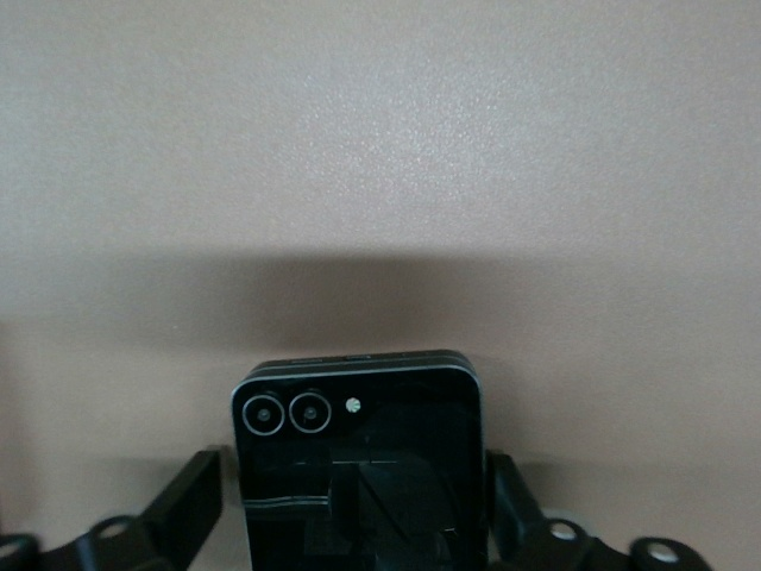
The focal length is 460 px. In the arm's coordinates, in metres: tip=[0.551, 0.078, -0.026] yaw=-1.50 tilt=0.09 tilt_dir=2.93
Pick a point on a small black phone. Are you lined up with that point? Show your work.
Small black phone: at (360, 446)
Going straight down, the gripper lands at: (355, 465)
Error right in the picture ≈ 0.005 m
Error up in the picture ≈ 0.024 m
Picture right, in the arm's axes = (cos(yaw), sin(yaw)) = (cos(-1.50), sin(-1.50)) = (0.071, -0.997)
Picture up, in the arm's axes = (-sin(yaw), cos(yaw)) = (0.997, 0.071)
Move = error right × picture right + error up × picture up = 0.005 × (0.071, -0.997) + 0.024 × (0.997, 0.071) = (0.024, -0.003) m
Goal = tip + move = (0.551, 0.078) + (0.024, -0.003) = (0.575, 0.075) m
Distance to move = √(0.024² + (-0.003)²) = 0.024 m
Lined up (within 0.02 m)? 0.024 ≥ 0.02, so no
